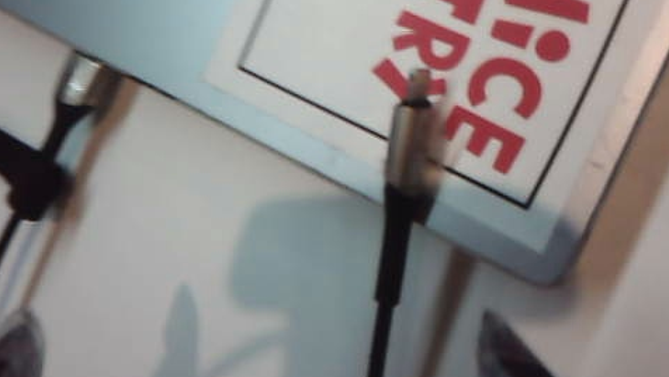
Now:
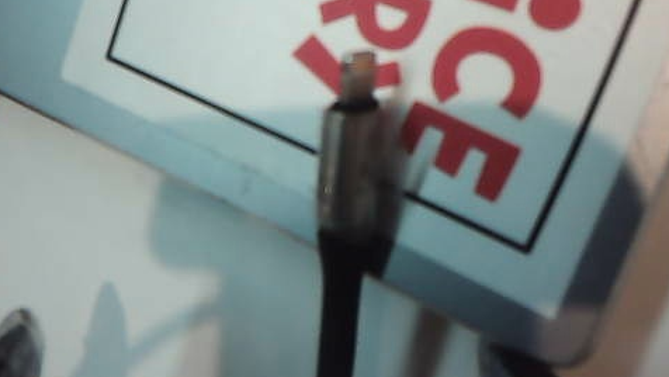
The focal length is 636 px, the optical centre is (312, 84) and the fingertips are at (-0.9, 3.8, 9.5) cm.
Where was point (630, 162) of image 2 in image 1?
[597, 149]
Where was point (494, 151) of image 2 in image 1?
[507, 140]
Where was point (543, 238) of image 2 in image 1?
[537, 199]
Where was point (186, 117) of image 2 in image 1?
[293, 111]
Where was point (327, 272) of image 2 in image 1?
[388, 215]
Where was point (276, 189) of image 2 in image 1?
[354, 163]
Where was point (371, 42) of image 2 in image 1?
[427, 64]
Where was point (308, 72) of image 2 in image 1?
[382, 83]
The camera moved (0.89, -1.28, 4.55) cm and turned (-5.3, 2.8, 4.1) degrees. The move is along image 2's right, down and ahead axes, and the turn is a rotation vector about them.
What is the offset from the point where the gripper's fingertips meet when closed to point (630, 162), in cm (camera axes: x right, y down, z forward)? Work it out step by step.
Same point in image 1: (597, 149)
Lens distortion: small
With the camera's turn undone = (597, 149) rotated by (5.3, -2.8, -4.1) degrees = (561, 70)
Parallax in y = 70 - 162 = -92 px
Pixels from centre = 70 - 84 = -14 px
Depth = (focal length * move down - pixels from centre * move ahead) / parallax = (636 * (-1.28) - (-14) * 4.55) / (-92) = (-814.08 - (-63.7)) / (-92) = -750.38 / (-92) = 8.2 cm
Right of the camera = (x - centre x) * depth / focal length = (630 - 312) * 8.2 / 636 = 4.1 cm
Down from the camera = (y - centre y) * depth / focal length = (162 - 84) * 8.2 / 636 = 1.0 cm
From the fingertips = (right, down, depth) - fingertips = (4.1, 1.0, 8.2) - (-0.9, 3.8, 9.5) = (5.0, -2.8, -1.3) cm
Between the fingers? no
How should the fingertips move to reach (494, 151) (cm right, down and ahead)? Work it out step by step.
Same point in image 1: (507, 140)
Lens distortion: small
With the camera's turn undone = (507, 140) rotated by (5.3, -2.8, -4.1) degrees = (474, 68)
Parallax in y = 68 - 151 = -83 px
Pixels from centre = 68 - 84 = -16 px
Depth = (focal length * move down - pixels from centre * move ahead) / parallax = (636 * (-1.28) - (-16) * 4.55) / (-83) = (-814.08 - (-72.8)) / (-83) = -741.28 / (-83) = 8.9 cm
Right of the camera = (x - centre x) * depth / focal length = (494 - 312) * 8.9 / 636 = 2.5 cm
Down from the camera = (y - centre y) * depth / focal length = (151 - 84) * 8.9 / 636 = 0.9 cm
From the fingertips = (right, down, depth) - fingertips = (2.5, 0.9, 8.9) - (-0.9, 3.8, 9.5) = (3.4, -2.9, -0.6) cm
Between the fingers? no
